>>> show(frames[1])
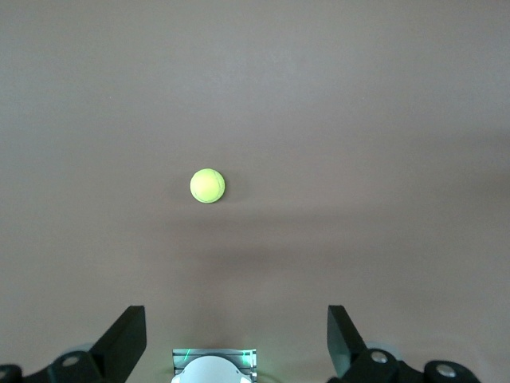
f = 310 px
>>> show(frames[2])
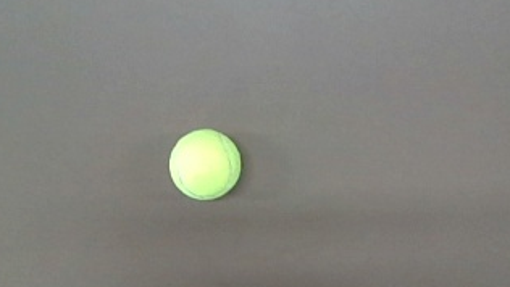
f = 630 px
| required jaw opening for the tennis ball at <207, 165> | 6.9 cm. |
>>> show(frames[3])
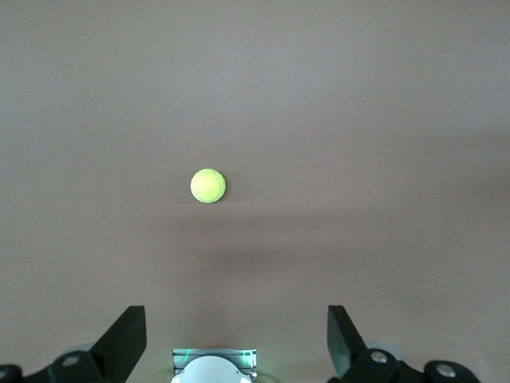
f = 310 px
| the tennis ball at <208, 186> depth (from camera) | 58.3 cm. |
